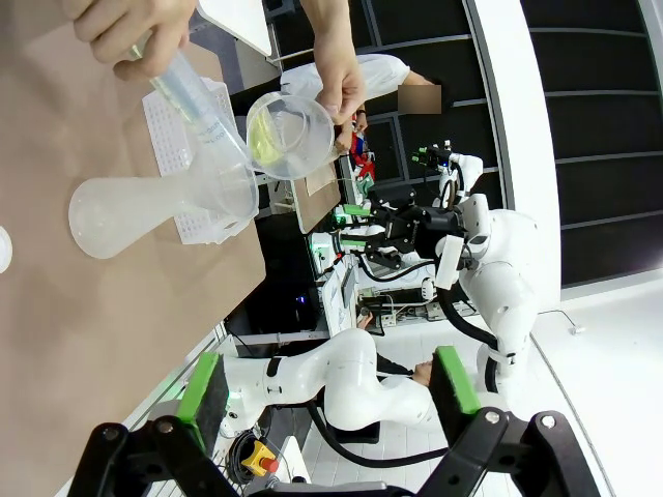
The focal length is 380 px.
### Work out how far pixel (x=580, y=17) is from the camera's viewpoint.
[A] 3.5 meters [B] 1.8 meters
A

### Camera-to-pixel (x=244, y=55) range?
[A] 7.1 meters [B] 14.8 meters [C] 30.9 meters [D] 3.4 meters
D

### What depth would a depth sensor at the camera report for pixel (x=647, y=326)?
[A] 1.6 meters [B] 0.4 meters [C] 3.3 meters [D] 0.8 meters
C

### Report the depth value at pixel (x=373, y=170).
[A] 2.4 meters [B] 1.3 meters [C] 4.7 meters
C

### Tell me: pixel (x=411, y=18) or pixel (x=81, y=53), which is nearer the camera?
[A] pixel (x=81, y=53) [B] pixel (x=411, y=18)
A

